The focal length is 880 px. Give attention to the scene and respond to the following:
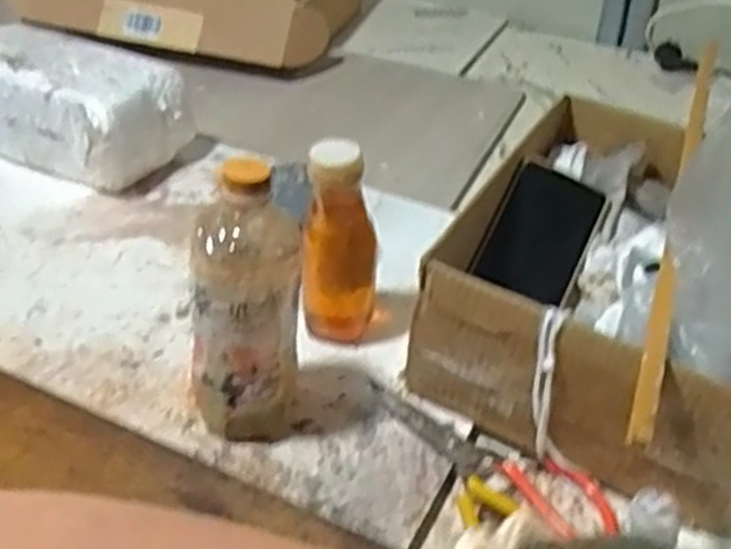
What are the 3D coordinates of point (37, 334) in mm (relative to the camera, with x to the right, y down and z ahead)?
(-262, 48, 717)

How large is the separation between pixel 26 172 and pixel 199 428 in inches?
16.85

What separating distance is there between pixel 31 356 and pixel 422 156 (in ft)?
1.604

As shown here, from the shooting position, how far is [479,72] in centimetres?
115.7

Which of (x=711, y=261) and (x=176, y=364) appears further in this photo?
(x=176, y=364)

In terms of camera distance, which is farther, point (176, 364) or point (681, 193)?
point (176, 364)

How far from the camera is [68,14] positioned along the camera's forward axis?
1366 millimetres

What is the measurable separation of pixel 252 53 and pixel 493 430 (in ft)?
2.125

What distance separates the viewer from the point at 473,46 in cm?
122.0

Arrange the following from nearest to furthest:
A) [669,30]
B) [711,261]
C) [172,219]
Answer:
[711,261] < [172,219] < [669,30]

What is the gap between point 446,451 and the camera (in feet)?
2.049

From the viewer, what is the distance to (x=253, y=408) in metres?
0.610

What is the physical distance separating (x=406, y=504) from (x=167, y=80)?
0.490 m

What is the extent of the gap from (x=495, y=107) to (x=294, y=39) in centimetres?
26.3

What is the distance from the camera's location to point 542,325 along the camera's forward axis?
22.02 inches

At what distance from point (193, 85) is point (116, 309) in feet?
1.460

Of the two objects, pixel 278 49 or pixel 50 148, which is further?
pixel 278 49

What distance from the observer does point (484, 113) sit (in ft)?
3.455

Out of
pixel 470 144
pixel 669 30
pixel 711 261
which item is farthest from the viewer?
pixel 669 30

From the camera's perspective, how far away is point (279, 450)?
2.046ft

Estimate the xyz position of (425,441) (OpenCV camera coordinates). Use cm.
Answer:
(4.3, 11.9, 63.5)

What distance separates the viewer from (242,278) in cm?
54.0

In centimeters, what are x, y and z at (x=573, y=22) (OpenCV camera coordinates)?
(33.3, -40.3, 139.0)
